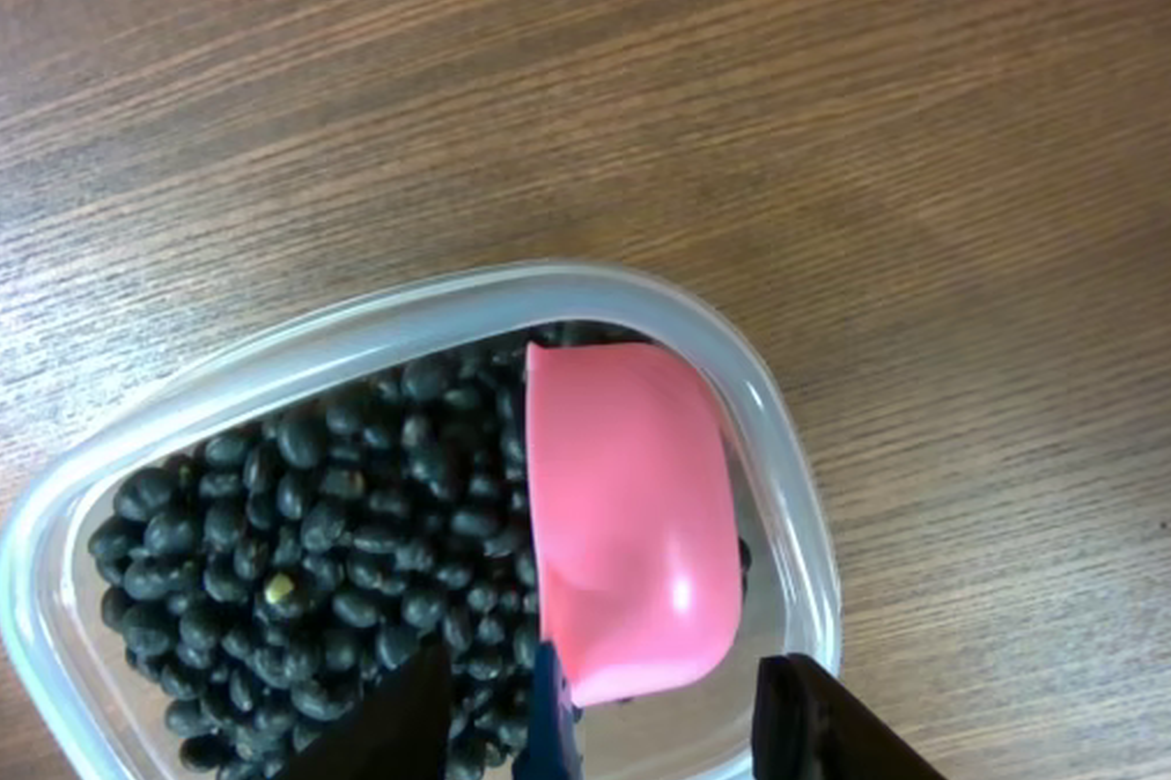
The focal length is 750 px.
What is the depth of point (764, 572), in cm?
15.8
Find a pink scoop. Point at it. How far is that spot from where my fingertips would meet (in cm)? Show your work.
Where the fingertips would meet: pixel (613, 688), depth ≈ 9.5 cm
Pink scoop: pixel (630, 480), depth ≈ 13.8 cm
Forward = object depth − fingertip depth = 13.8 − 9.5 = 4.3 cm
Right of the fingertips ≈ 0.3 cm
Down from the fingertips ≈ -2.2 cm
Total distance = √(forward² + right² + down²) = √(4.3² + 0.3² + (-2.2)²) = 4.8 cm
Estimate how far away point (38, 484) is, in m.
0.140
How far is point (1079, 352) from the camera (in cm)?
20.6
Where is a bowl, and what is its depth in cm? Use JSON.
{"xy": [665, 741], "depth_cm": 16.3}
